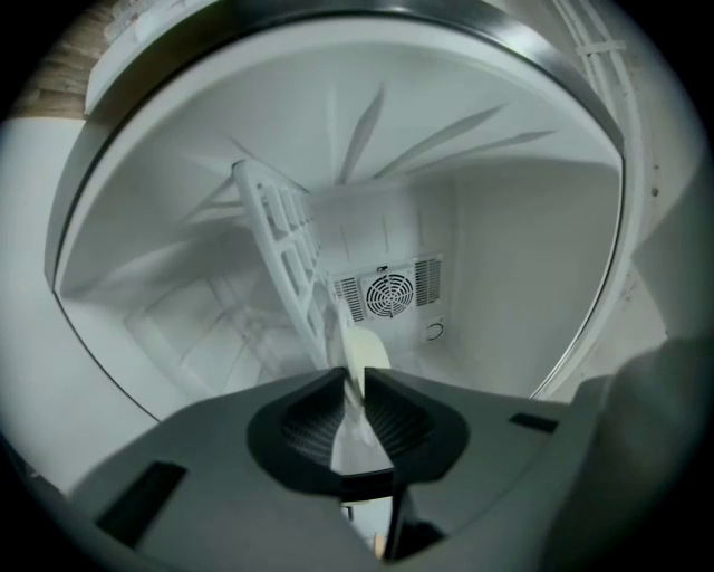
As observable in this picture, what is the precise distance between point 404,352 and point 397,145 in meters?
0.36

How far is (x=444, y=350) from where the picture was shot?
1.110 ft

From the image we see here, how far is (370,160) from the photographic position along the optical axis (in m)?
0.09

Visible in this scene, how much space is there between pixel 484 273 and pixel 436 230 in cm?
9.6

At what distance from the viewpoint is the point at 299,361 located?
325 millimetres

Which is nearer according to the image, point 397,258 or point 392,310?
point 397,258

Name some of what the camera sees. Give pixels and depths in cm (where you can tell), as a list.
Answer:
- fan vent [391, 294]: 26.5 cm
- plate [363, 352]

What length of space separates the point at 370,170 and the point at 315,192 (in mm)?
99

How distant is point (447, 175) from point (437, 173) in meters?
0.03

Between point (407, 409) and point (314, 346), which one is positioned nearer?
point (407, 409)

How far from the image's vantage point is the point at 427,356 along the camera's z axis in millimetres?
336

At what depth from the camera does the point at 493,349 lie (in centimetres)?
21.5

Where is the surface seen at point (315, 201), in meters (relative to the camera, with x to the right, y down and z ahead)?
(-0.054, -0.110, 0.204)

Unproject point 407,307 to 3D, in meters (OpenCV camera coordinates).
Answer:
(0.091, 0.040, 0.291)

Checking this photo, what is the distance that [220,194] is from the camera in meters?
0.06

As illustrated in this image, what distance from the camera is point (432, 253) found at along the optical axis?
25.6cm

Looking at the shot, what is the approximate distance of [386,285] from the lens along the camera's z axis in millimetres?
259

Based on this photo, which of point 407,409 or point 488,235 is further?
point 488,235
